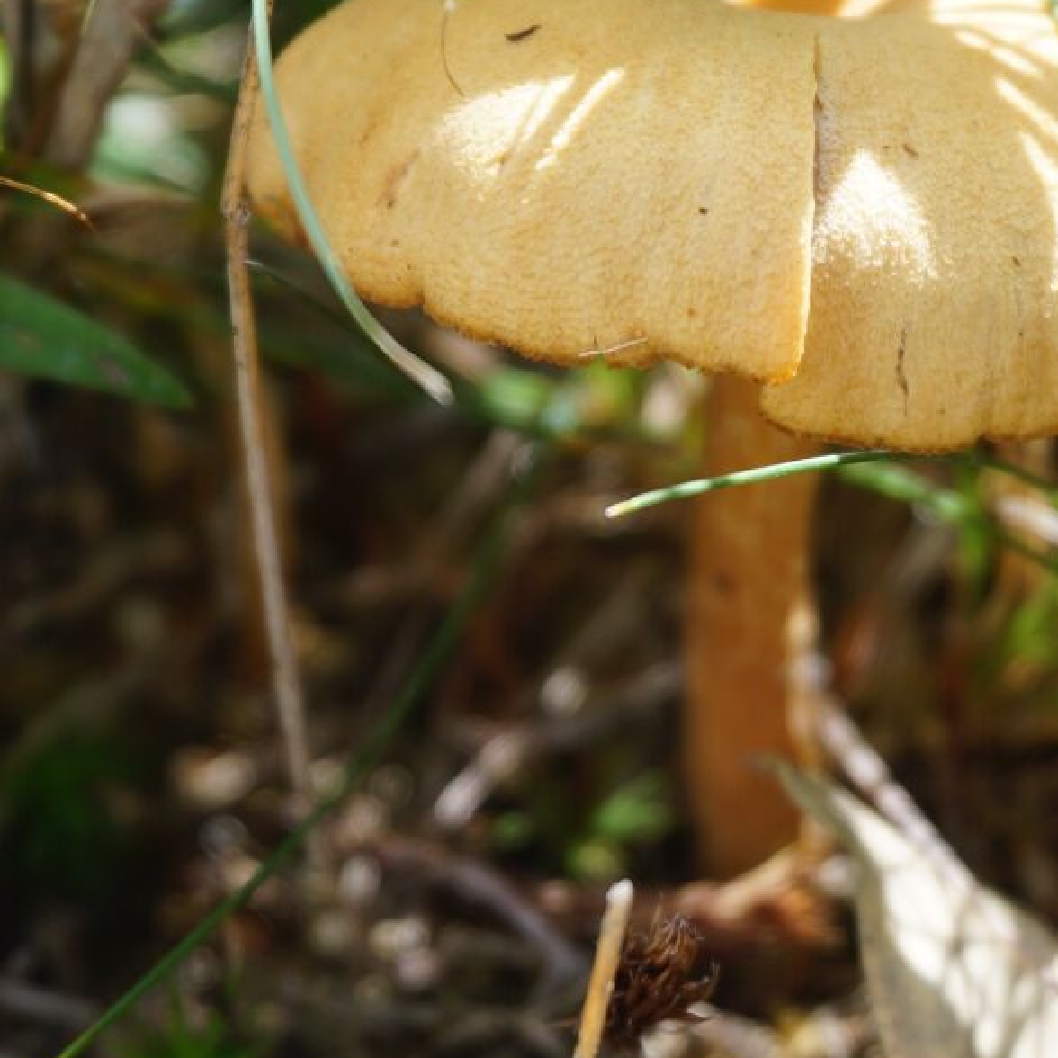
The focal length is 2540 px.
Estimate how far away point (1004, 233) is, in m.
0.111
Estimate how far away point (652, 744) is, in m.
0.168
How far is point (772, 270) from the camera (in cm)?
10.8
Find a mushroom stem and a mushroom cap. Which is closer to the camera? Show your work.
Mushroom stem: at (747, 637), depth ≈ 14.4 cm
Mushroom cap: at (749, 168), depth ≈ 10.9 cm
Compare the depths: 10.9 < 14.4
Closer: mushroom cap
